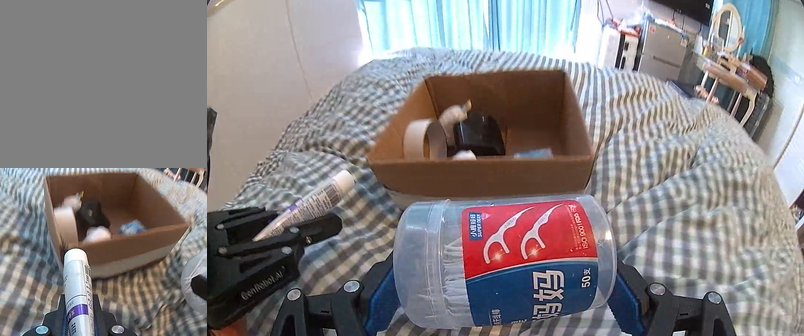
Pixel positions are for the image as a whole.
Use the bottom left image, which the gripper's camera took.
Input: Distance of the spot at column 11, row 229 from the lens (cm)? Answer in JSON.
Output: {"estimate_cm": 23.5}
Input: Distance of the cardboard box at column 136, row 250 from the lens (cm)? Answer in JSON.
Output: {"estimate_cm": 22.4}
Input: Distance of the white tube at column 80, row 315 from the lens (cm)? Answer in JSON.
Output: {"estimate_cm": 8.0}
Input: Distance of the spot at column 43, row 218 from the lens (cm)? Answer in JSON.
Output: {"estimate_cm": 30.9}
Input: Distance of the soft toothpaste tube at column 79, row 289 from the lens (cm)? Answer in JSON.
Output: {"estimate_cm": 9.2}
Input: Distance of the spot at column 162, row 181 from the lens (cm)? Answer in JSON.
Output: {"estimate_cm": 58.8}
